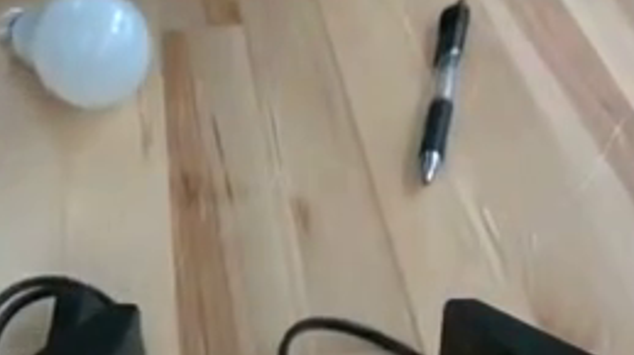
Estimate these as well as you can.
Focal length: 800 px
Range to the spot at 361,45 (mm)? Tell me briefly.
Approximately 439 millimeters.
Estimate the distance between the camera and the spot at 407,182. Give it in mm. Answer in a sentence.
The depth is 368 millimeters.
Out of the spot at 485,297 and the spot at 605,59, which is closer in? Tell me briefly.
Should be the spot at 485,297.
